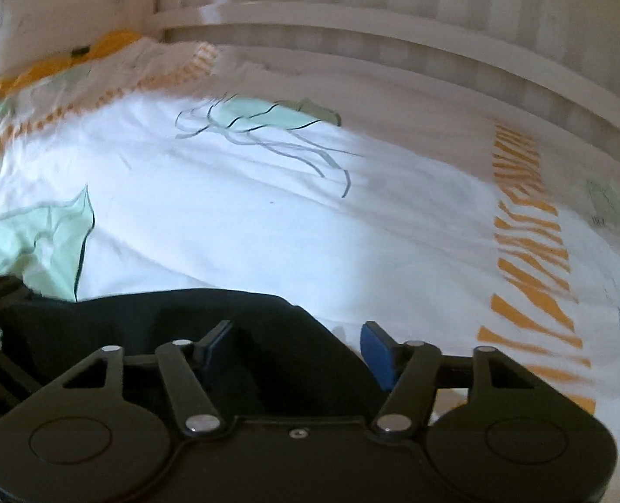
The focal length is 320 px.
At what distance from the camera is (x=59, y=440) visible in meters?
0.039

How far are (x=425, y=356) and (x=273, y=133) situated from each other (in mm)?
382

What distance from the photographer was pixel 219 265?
22.1 centimetres

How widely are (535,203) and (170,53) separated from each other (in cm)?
99.7

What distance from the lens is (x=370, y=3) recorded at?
0.602 meters

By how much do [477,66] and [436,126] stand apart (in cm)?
26.2

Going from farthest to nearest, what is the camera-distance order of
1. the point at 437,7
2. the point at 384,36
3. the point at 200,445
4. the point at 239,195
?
the point at 384,36
the point at 437,7
the point at 239,195
the point at 200,445

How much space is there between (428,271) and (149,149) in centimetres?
34.3

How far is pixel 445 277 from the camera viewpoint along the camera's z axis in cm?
22.7

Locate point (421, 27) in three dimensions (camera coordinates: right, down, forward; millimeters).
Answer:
(254, -501, 567)

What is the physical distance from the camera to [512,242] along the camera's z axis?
0.921 ft

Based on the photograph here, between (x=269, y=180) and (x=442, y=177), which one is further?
(x=442, y=177)

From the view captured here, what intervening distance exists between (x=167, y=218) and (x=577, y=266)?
0.409 metres

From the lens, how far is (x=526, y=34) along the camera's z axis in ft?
1.520

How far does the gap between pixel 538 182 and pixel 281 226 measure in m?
0.413

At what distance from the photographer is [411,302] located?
0.685 feet

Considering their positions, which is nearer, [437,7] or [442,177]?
[442,177]

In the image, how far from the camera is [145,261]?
0.219 meters

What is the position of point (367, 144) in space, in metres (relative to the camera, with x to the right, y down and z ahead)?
(0.075, -0.140, 0.405)

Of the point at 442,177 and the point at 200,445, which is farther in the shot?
the point at 442,177

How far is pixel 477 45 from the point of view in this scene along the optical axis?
527 mm

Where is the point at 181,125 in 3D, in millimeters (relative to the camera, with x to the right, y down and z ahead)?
(-195, -194, 444)

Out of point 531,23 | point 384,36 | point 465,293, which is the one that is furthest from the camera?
point 384,36
